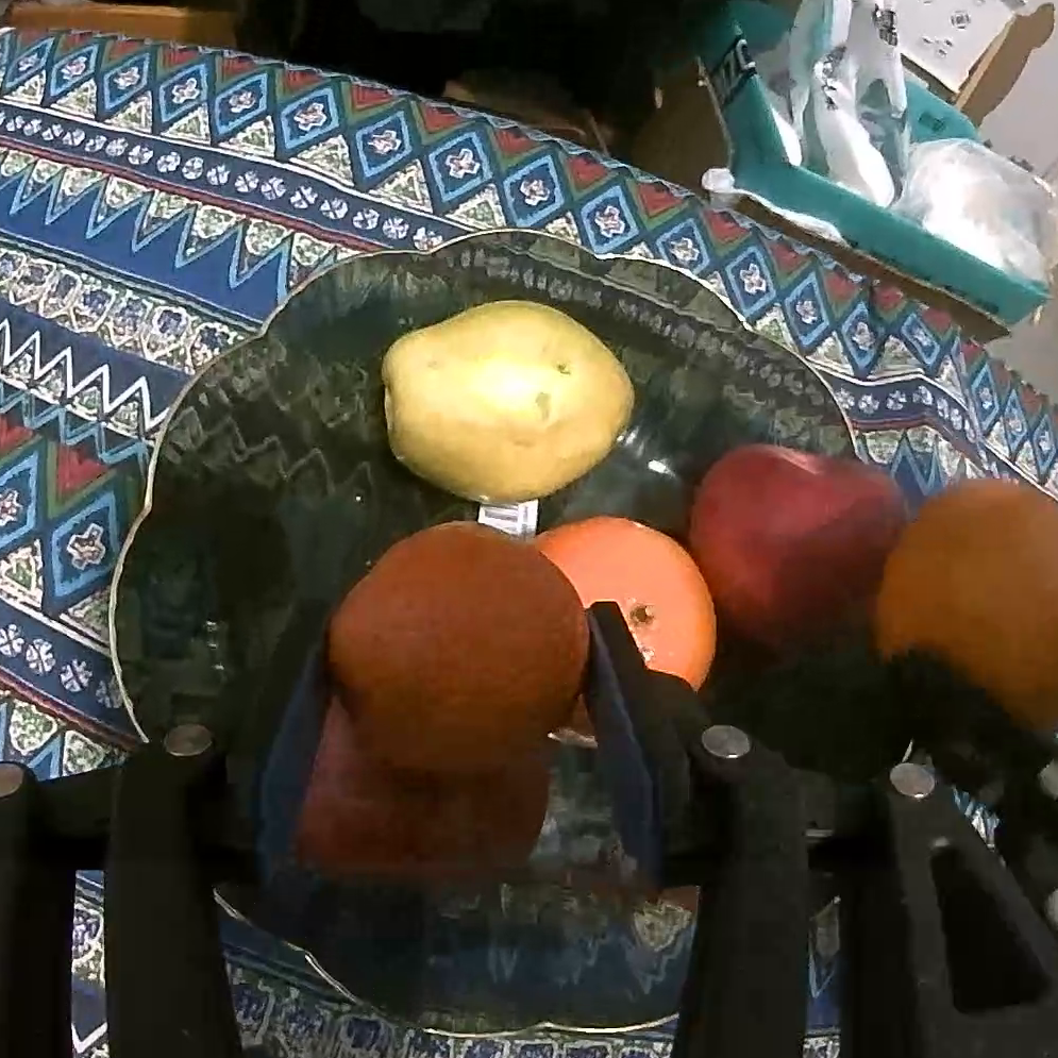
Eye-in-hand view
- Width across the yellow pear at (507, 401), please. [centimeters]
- Roughly 7.5 cm.
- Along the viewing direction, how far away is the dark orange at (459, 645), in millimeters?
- Approximately 98 mm.
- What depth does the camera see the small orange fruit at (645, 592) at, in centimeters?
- Around 16.2 cm.
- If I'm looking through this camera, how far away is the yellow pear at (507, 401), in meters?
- The yellow pear at (507, 401) sits about 0.179 m away.
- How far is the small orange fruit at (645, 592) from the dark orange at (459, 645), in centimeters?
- Roughly 8.1 cm.
